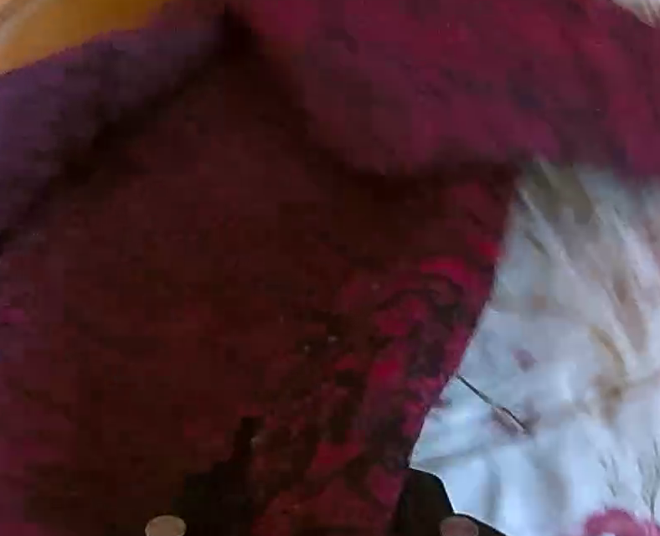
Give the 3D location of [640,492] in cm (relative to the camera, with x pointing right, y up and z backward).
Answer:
(11.5, -7.9, -14.9)

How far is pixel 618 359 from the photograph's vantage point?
0.18 meters

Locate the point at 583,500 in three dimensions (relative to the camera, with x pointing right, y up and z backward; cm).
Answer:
(9.4, -8.2, -15.7)

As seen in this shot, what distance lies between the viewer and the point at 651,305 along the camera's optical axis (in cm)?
18.4

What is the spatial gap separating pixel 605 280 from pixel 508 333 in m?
0.05

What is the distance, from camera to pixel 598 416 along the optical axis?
171mm

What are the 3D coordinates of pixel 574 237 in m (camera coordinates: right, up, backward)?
(0.111, 0.015, -0.214)

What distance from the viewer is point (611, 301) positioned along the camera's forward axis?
193 mm

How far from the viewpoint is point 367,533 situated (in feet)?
0.27

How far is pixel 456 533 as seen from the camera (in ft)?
0.24

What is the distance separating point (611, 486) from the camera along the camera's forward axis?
0.510 ft

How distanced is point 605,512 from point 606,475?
14mm

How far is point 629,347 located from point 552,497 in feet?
0.22

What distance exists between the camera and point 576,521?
15.4cm

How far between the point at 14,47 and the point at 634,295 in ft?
1.75

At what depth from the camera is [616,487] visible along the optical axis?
15.4 cm
